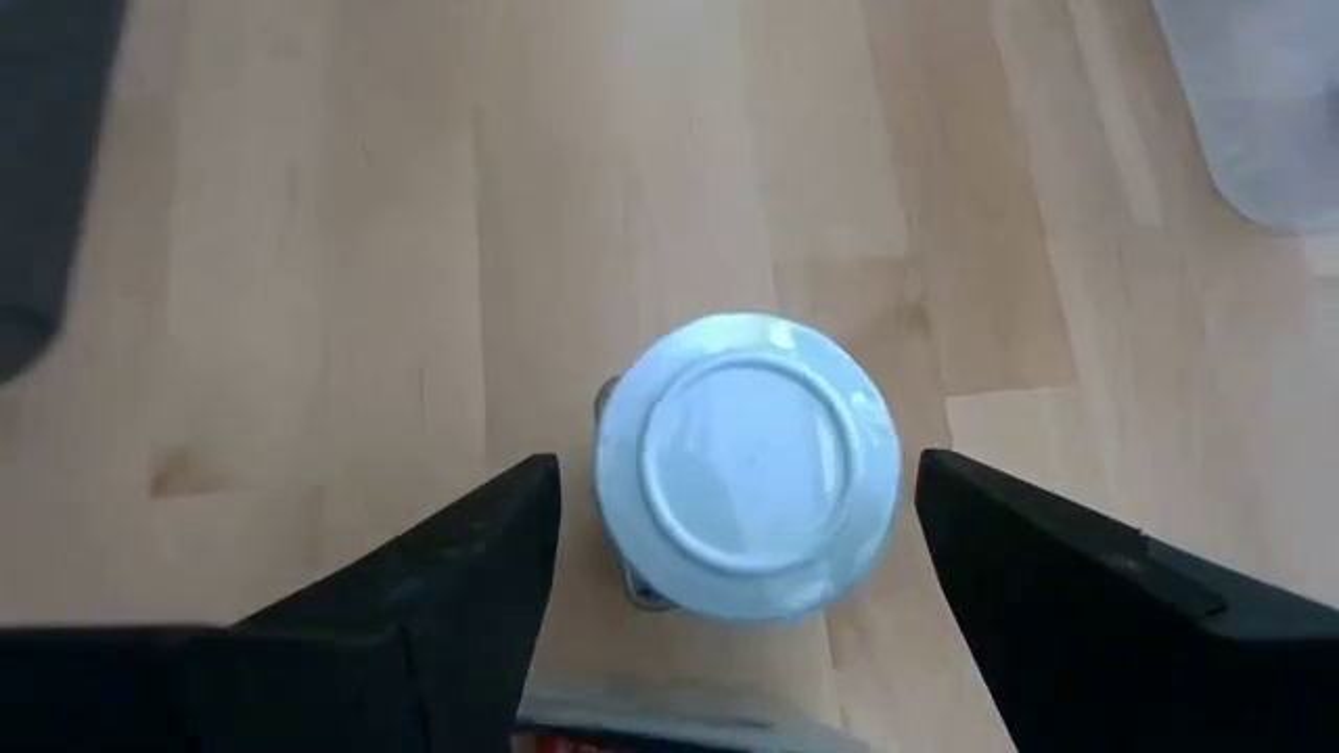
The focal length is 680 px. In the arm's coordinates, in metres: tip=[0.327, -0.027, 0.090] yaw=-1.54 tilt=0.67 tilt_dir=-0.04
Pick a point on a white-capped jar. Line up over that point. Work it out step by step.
White-capped jar: pixel (747, 465)
Where the gripper would land: (733, 487)
Error right in the image ≈ 0.000 m
Error up in the image ≈ 0.001 m
Image right, in the arm's axes = (cos(yaw), sin(yaw)) = (cos(-1.54), sin(-1.54)) = (0.031, -1.000)
Image up, in the arm's axes = (-sin(yaw), cos(yaw)) = (1.000, 0.031)
Move = error right × image right + error up × image up = 0.000 × (0.031, -1.000) + 0.001 × (1.000, 0.031) = (0.001, 0.000) m
New position = tip + move = (0.327, -0.027) + (0.001, 0.000) = (0.328, -0.027) m
Distance to move = √(0.001² + 0.000²) = 0.001 m
Lined up before the move (within 0.02 m)? 0.001 < 0.02, so yes
